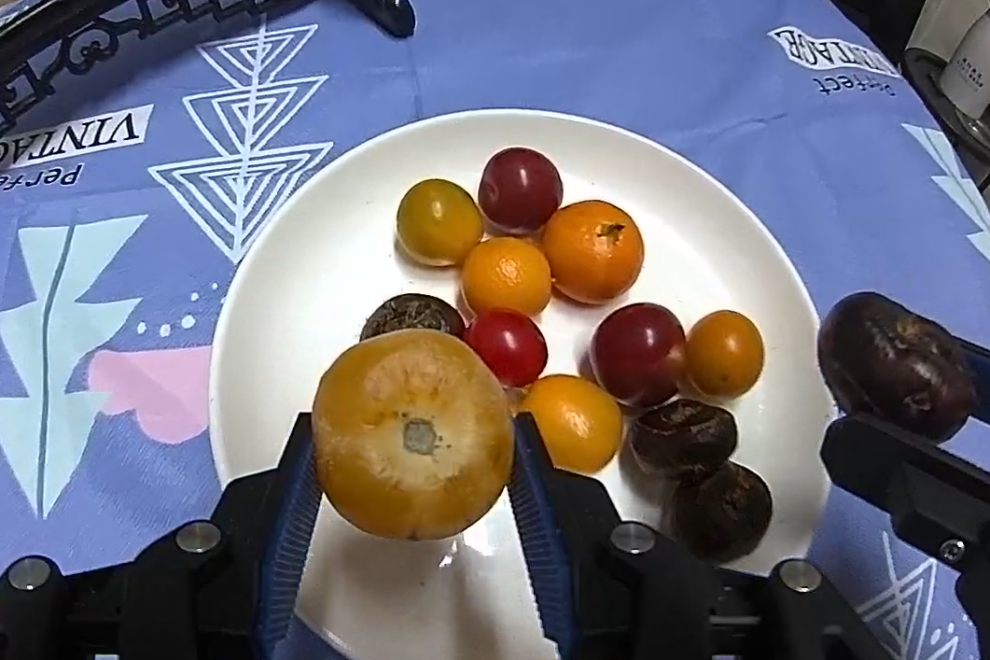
<question>Looking at this image, is the white plate at x=444, y=620 placed to the right or the left of the blue patterned cloth at x=45, y=422?</question>
<answer>right</answer>
<question>To reach the dark purple round fruit at x=522, y=181, which way would the blue patterned cloth at x=45, y=422 need to slide across the image, right or left?</question>
<answer>right</answer>
<question>On screen, must the dark purple round fruit at x=522, y=181 move down or up to reach the white plate at x=444, y=620?</question>
<answer>down</answer>
<question>Is the width of the dark purple round fruit at x=522, y=181 under 80 mm? Answer yes or no.</question>
<answer>yes</answer>
<question>Which way does the blue patterned cloth at x=45, y=422 have to go in the picture to reach the dark purple round fruit at x=522, y=181? Up or down?</question>
<answer>up</answer>
